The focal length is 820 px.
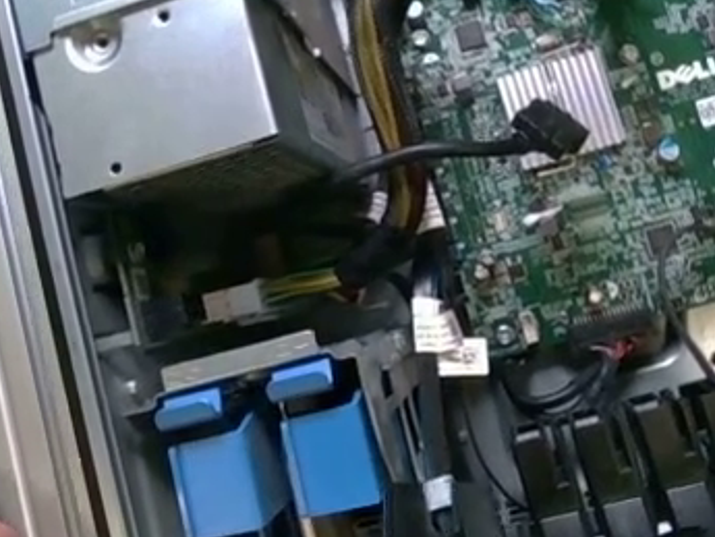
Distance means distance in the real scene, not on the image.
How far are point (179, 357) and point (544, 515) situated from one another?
0.425 feet

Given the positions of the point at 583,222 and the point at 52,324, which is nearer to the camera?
the point at 52,324

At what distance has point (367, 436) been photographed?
22.1cm

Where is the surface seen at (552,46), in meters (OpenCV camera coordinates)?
(0.085, -0.096, 0.345)

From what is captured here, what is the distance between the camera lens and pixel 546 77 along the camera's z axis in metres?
0.338

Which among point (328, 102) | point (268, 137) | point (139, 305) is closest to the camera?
point (268, 137)

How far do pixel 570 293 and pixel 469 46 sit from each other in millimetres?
115

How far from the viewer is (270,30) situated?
235mm

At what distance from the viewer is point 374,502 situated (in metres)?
0.220

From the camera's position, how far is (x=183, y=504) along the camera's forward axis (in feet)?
0.744

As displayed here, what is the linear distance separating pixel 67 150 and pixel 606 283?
22.2 centimetres

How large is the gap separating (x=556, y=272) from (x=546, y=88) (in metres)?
0.078

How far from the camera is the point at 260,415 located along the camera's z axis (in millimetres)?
239

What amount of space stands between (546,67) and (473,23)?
38mm

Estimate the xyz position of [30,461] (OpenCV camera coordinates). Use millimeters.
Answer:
(-163, 96, 418)

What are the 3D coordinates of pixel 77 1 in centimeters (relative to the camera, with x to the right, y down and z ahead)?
(-7.8, -7.5, 22.3)

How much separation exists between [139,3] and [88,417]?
4.43 inches

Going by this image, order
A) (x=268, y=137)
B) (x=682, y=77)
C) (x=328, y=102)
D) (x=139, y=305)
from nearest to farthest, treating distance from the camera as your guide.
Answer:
(x=268, y=137)
(x=139, y=305)
(x=328, y=102)
(x=682, y=77)

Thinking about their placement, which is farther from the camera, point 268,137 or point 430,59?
point 430,59

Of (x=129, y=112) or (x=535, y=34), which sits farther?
(x=535, y=34)

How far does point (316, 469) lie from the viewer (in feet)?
0.729

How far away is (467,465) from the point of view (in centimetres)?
34.5

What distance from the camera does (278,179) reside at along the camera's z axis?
0.270m
